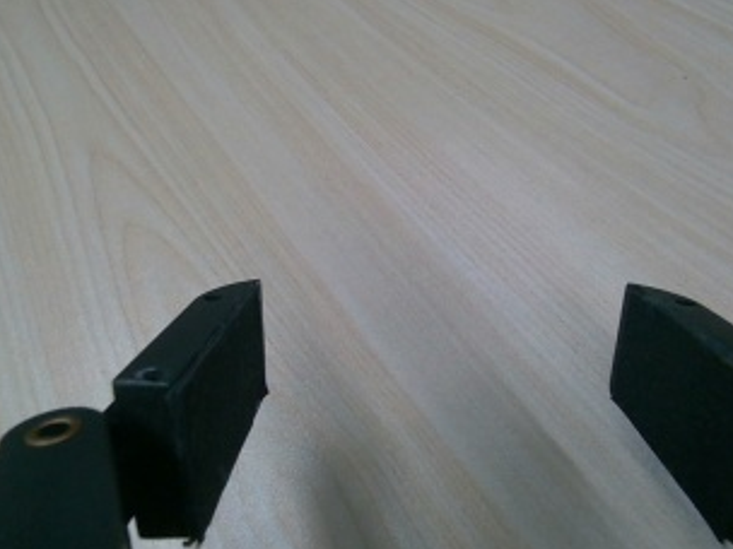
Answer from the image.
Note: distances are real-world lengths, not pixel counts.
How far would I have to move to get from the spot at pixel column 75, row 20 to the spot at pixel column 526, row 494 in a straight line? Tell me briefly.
0.261 metres
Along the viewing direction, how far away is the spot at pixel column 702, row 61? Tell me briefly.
About 0.183 metres from the camera.
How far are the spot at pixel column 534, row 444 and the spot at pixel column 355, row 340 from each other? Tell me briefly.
Just about 0.049 metres.
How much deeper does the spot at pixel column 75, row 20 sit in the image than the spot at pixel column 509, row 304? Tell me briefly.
Estimated 0.100 metres.
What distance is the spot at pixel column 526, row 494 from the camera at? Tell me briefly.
Approximately 0.110 metres.
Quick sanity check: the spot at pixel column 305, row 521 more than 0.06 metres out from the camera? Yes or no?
yes
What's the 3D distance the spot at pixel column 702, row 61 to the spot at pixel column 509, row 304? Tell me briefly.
Best guess: 0.128 metres.
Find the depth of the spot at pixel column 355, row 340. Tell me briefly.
Roughly 0.135 metres.
